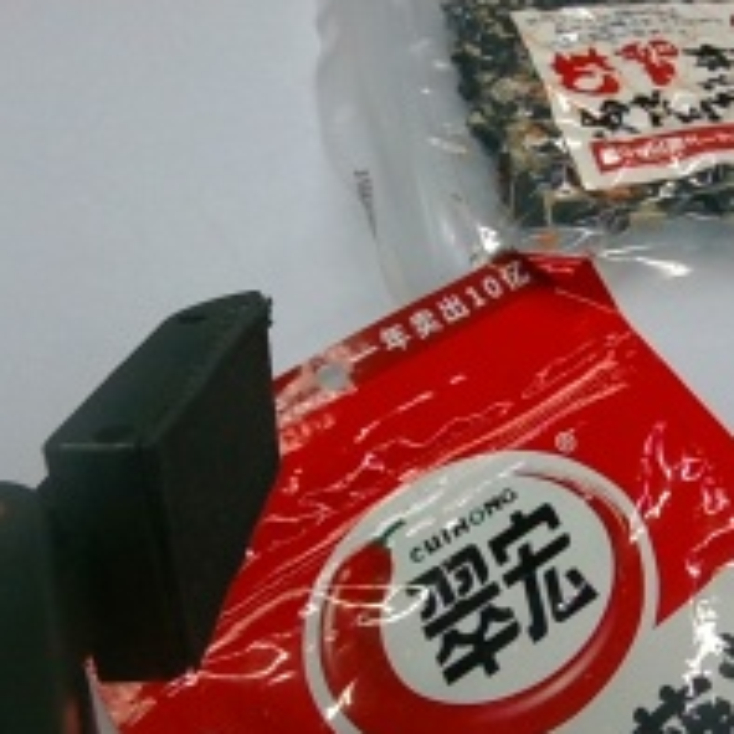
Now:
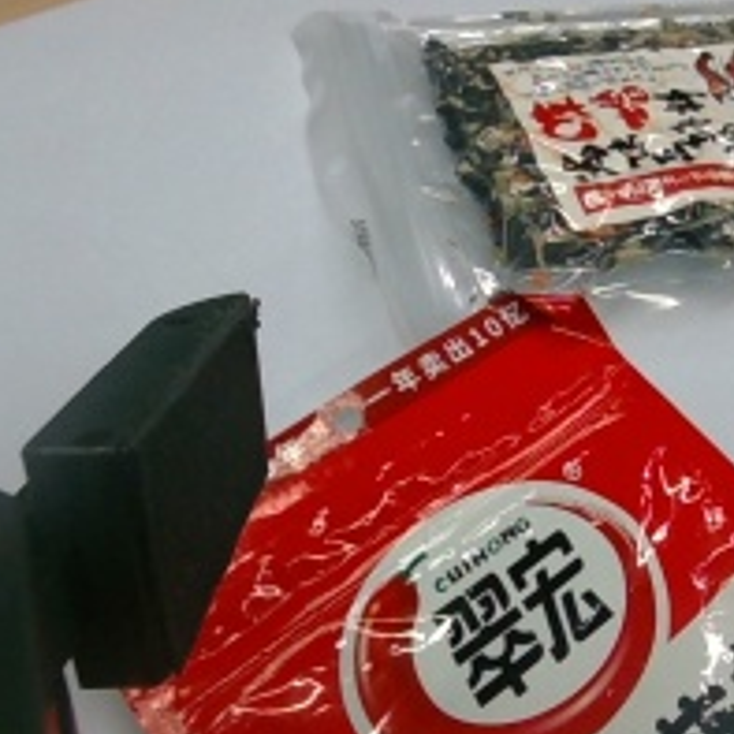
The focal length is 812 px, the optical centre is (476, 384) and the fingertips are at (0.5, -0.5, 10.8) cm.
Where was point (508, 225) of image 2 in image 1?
[517, 181]
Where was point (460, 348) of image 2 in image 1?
[455, 307]
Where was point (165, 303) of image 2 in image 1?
[165, 265]
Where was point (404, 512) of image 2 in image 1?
[384, 476]
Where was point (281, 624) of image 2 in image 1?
[246, 586]
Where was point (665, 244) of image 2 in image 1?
[682, 207]
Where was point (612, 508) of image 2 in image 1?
[605, 483]
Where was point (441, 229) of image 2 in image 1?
[447, 182]
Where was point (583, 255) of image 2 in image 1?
[594, 215]
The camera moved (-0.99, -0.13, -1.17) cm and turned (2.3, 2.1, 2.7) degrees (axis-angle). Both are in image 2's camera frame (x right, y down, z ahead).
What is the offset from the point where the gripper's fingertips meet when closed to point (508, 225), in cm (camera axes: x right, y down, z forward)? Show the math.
In image 1: (517, 181)
Lens distortion: small
Without the rotation = (517, 181) rotated by (-2.3, -2.1, -2.7) degrees = (478, 214)
Shift in x = 478 − 508 = -30 px
Pixels from centre = 478 − 476 = 2 px
Depth = (focal length × move right − pixels from centre × move ahead) / shift = (812 × (-0.99) − 2 × (-1.17)) / (-30) = (-803.88 − (-2.34)) / (-30) = -801.54 / (-30) = 26.7 cm
Right of the camera = (x − centre x) × depth / focal length = (508 − 476) × 26.7 / 812 = 1.1 cm
Down from the camera = (y − centre y) × depth / focal length = (225 − 384) × 26.7 / 812 = -5.2 cm
From the fingertips = (right, down, depth) − fingertips = (1.1, -5.2, 26.7) − (0.5, -0.5, 10.8) = (0.6, -4.7, 15.9) cm
Is that point where the fingertips would close? no
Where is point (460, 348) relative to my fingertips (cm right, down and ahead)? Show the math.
In image 1: (455, 307)
Lens distortion: small
Without the rotation = (455, 307) rotated by (-2.3, -2.1, -2.7) degrees = (422, 341)
Shift in x = 422 − 460 = -38 px
Pixels from centre = 422 − 476 = -54 px
Depth = (focal length × move right − pixels from centre × move ahead) / shift = (812 × (-0.99) − (-54) × (-1.17)) / (-38) = (-803.88 − 63.18) / (-38) = -867.06 / (-38) = 22.8 cm
Right of the camera = (x − centre x) × depth / focal length = (460 − 476) × 22.8 / 812 = -0.4 cm
Down from the camera = (y − centre y) × depth / focal length = (348 − 384) × 22.8 / 812 = -1.0 cm
From the fingertips = (right, down, depth) − fingertips = (-0.4, -1.0, 22.8) − (0.5, -0.5, 10.8) = (-0.9, -0.5, 12.0) cm
Is that point where the fingertips would close? no
